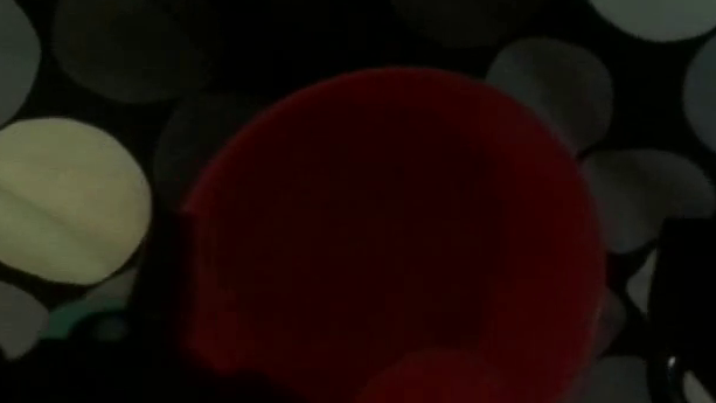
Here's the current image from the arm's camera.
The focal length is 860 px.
**Who is nearer to the camera, the spot at (407, 180) or the spot at (220, 179)?**
The spot at (220, 179)

**Distance of the spot at (185, 57) from the lens? Roughly is fine.**
0.25 m

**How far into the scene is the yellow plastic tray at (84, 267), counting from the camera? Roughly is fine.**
I'd need a view that shows the yellow plastic tray, and this one doesn't.

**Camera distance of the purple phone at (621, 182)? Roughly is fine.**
The camera can't see the purple phone from here.

